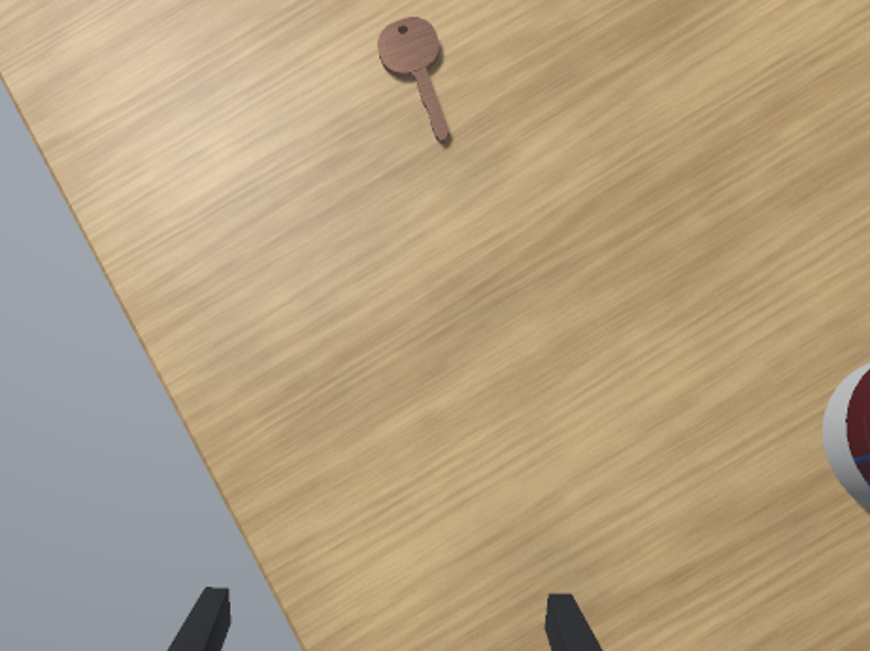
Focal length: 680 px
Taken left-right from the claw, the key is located 9 millimetres right.
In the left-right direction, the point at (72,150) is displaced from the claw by 136 millimetres left.
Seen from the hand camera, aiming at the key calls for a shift up.
